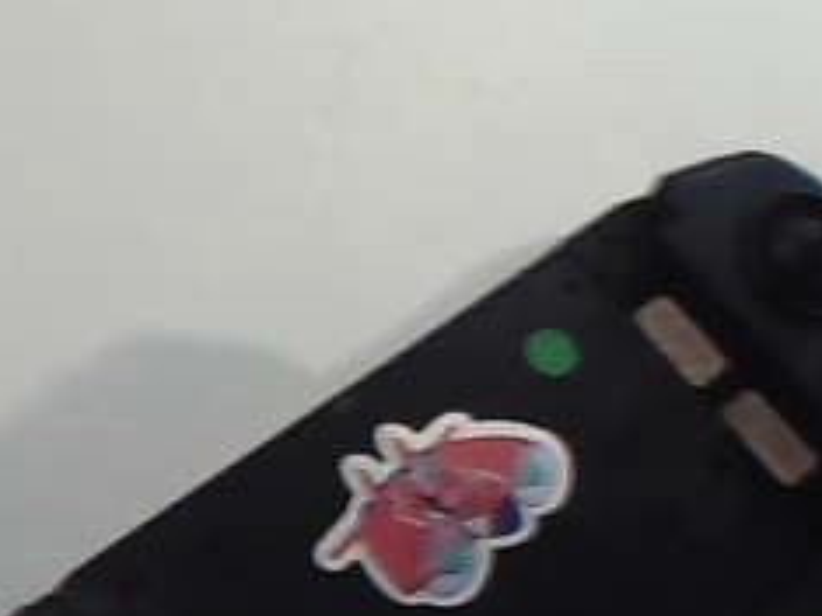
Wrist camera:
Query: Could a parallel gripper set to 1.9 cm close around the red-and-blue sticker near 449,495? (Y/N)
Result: N
